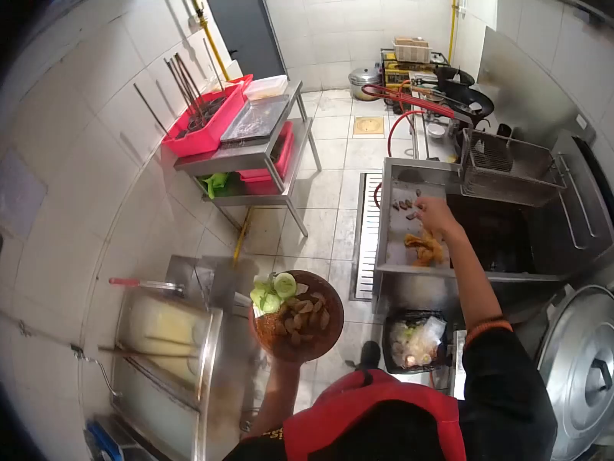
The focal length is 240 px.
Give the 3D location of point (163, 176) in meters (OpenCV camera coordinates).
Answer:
(-0.796, -0.291, 1.103)

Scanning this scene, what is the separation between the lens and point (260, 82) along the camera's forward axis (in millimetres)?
1243

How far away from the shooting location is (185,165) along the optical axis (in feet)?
3.861

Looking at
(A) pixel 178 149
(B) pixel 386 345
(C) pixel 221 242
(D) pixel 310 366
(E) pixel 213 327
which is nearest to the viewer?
(E) pixel 213 327

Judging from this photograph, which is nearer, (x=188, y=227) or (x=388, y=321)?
(x=388, y=321)

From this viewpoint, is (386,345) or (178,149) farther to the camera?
(178,149)

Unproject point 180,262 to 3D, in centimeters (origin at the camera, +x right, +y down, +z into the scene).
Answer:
(-52.5, 12.8, 87.0)

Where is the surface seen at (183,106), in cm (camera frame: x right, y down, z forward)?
(-74.0, -70.8, 110.3)

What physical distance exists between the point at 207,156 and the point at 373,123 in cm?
177.4

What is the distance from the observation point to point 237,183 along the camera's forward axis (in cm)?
143.8

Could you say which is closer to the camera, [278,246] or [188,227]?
[188,227]

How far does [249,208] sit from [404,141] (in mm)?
1461

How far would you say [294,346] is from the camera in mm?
381

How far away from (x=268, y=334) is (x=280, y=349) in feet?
0.121

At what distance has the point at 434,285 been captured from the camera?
2.896 ft

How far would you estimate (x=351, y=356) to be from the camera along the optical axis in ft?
3.997

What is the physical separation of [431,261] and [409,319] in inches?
18.76

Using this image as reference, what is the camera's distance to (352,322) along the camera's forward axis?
1.328m

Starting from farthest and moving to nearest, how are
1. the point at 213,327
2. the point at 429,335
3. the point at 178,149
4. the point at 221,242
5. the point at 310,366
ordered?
1. the point at 221,242
2. the point at 310,366
3. the point at 178,149
4. the point at 429,335
5. the point at 213,327

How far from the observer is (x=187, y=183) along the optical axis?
4.152 ft

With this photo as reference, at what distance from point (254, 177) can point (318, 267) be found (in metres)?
0.699

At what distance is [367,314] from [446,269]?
90.2 cm

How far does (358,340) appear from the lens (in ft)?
4.130
